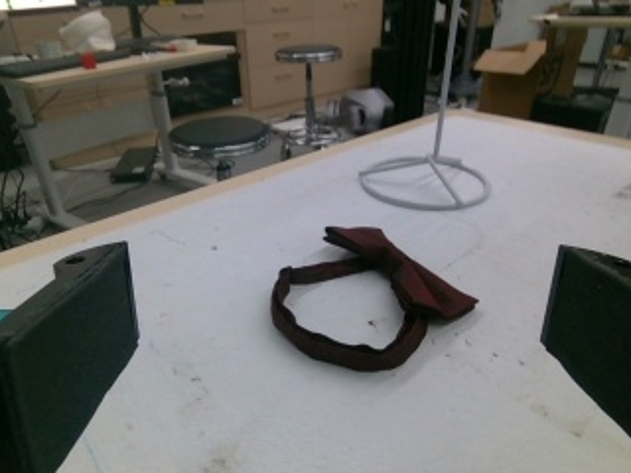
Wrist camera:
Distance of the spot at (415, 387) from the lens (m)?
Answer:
The spot at (415, 387) sits about 0.238 metres away.
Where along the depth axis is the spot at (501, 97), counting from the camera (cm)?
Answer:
Estimated at 219.5 centimetres.
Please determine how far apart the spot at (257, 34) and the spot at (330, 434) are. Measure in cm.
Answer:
My estimate is 285.8 centimetres.
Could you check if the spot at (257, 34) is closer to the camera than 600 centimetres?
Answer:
yep
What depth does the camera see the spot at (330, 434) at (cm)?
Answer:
21.3 centimetres or so.
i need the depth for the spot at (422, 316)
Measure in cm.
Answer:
It's roughly 27.0 centimetres from the lens.
